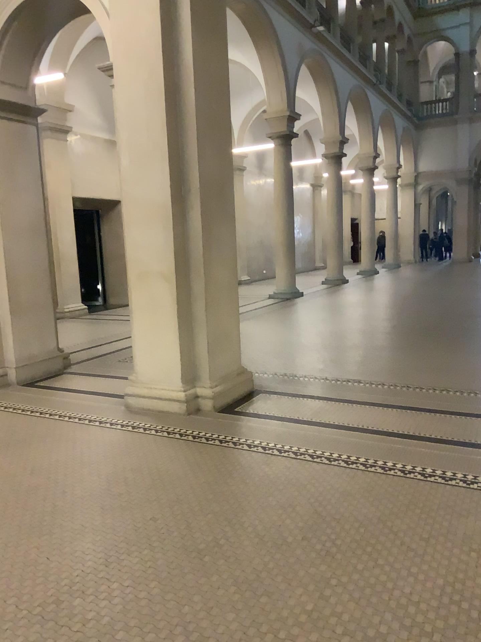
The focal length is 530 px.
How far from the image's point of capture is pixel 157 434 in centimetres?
430

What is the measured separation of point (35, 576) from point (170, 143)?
3575 mm

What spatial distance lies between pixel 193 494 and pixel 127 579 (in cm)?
83

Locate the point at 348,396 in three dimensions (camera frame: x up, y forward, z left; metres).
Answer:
(-0.75, 4.86, -0.99)

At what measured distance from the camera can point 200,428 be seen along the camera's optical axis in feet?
14.3

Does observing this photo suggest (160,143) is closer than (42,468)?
No

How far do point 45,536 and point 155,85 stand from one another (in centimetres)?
374

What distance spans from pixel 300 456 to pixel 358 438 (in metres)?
0.54

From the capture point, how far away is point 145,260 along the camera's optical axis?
488 cm

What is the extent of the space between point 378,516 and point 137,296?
9.77ft

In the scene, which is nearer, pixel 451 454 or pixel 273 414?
pixel 451 454

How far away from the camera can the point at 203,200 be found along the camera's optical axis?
4.88m

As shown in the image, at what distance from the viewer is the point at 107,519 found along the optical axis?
2980mm

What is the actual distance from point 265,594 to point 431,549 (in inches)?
33.9

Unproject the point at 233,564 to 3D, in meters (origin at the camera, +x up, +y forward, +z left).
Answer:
(-1.19, 2.53, 0.03)

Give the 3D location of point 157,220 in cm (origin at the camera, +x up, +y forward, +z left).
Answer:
(84, 478, 73)

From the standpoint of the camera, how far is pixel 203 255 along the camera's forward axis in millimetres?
4938

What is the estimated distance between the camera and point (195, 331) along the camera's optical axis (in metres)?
4.89

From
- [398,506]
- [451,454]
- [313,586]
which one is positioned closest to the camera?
[313,586]

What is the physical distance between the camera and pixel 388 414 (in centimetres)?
447

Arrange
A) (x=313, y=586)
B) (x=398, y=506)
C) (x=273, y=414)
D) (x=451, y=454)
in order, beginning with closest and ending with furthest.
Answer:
(x=313, y=586) < (x=398, y=506) < (x=451, y=454) < (x=273, y=414)

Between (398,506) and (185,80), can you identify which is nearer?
(398,506)

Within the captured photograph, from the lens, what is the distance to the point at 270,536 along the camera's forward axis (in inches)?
108
